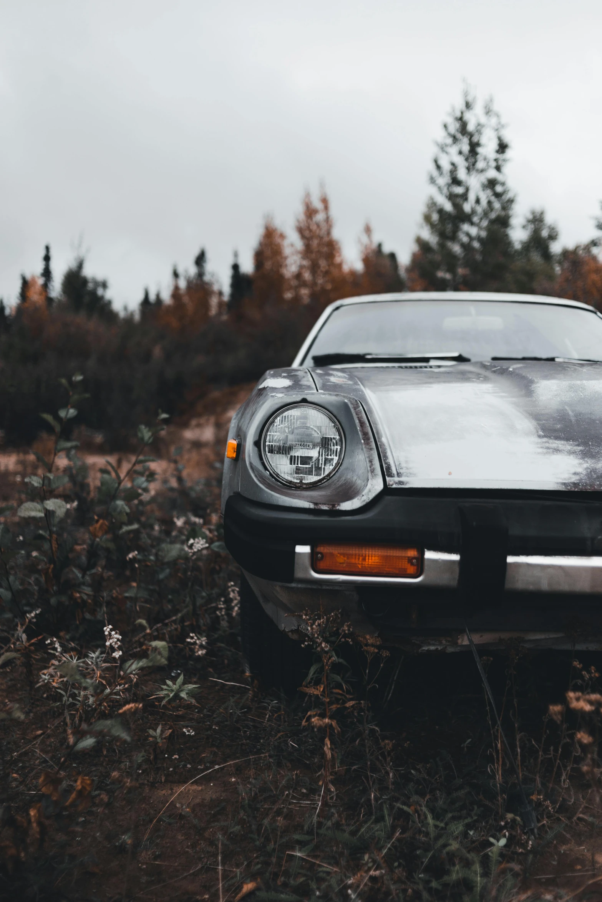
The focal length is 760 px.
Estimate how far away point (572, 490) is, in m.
1.480
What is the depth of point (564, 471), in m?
1.507
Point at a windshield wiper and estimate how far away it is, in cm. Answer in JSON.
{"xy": [385, 358], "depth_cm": 220.3}
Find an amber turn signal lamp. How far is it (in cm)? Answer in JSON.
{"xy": [367, 559], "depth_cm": 148.3}
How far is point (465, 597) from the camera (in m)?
1.471
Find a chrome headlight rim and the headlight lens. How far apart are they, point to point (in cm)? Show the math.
Chrome headlight rim: at (277, 474), depth ~ 158.4 cm
Headlight lens: at (302, 445), depth ~ 159.6 cm
Gap across the image ~ 8.2 cm
Depth gap = 159.6 - 158.4 = 1.2 cm
Straight-line distance = sqrt(gap across the image**2 + depth gap**2) = sqrt(8.2**2 + 1.2**2) = 8.3 cm
